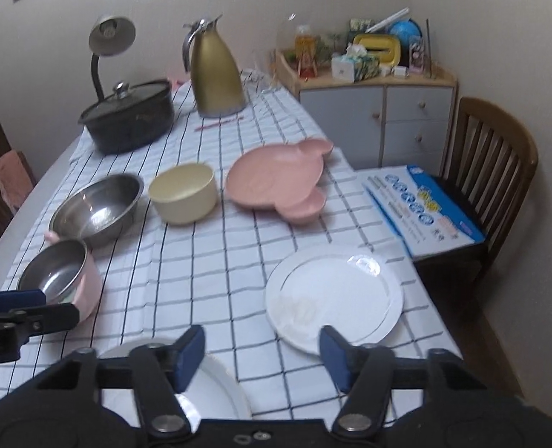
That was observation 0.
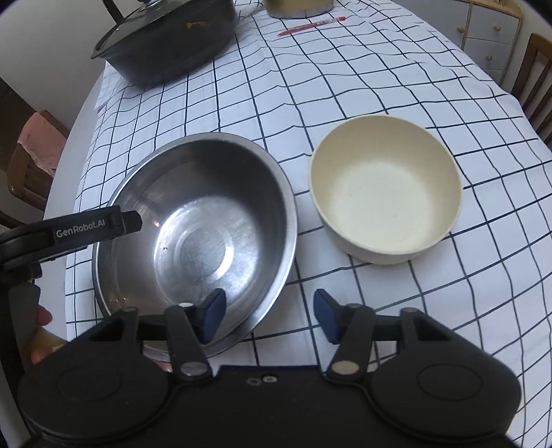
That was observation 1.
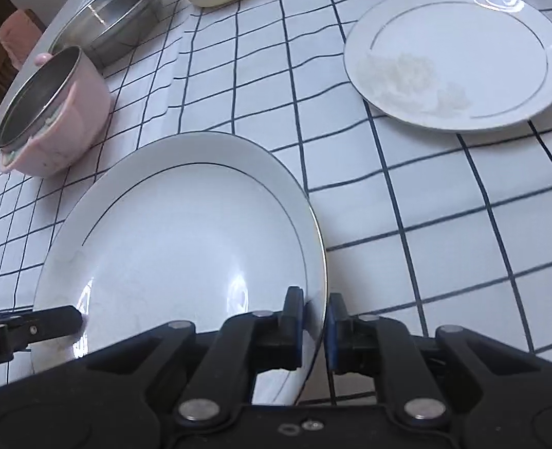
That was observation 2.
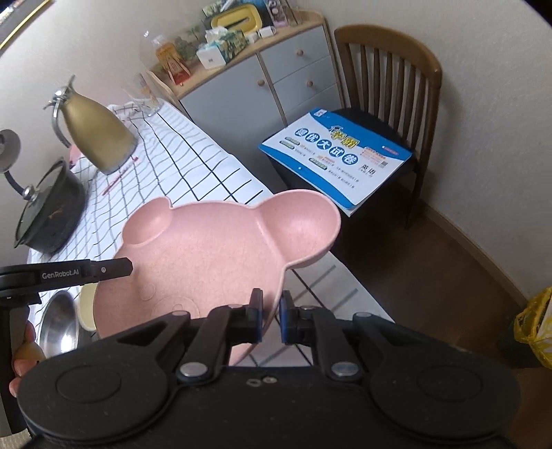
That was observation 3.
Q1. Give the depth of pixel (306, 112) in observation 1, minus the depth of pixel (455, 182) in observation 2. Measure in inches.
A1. 2.9 in.

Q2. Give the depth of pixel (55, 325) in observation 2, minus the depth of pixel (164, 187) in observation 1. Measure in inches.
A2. -1.8 in.

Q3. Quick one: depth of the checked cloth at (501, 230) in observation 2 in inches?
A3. 6.5 in.

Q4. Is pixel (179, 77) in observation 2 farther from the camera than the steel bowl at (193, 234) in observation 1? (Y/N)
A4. Y.

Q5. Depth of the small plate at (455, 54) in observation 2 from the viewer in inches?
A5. 8.7 in.

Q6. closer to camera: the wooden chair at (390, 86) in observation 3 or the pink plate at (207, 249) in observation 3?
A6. The pink plate.

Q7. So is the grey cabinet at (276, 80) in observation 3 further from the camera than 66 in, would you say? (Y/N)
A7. N.

